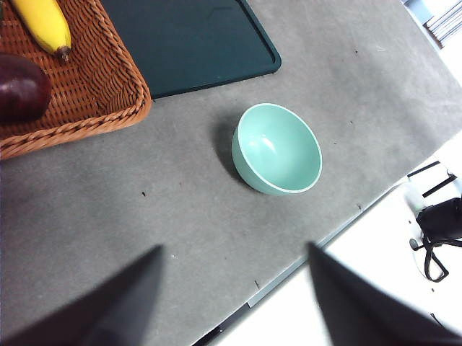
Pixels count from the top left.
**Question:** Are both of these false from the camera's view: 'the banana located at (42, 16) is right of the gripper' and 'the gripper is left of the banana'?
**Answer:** Yes.

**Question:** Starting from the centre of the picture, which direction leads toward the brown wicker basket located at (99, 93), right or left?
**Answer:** Left.

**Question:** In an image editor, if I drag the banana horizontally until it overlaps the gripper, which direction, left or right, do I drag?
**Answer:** Right.

